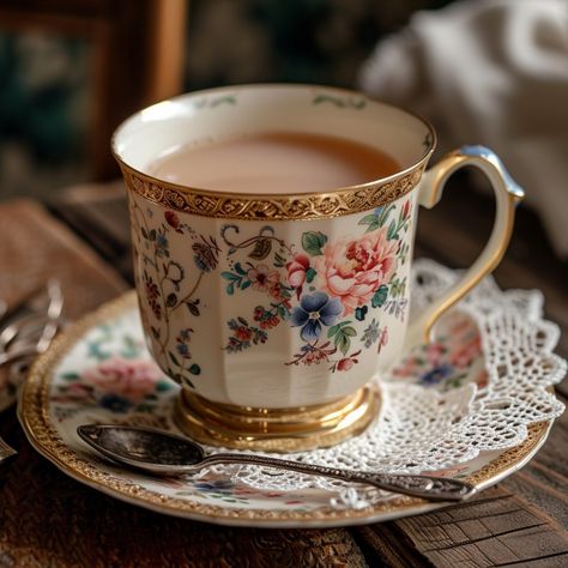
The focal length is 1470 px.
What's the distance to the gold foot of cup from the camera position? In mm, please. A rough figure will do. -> 388
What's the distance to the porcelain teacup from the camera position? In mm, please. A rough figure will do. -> 358
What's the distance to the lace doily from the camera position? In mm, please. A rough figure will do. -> 413
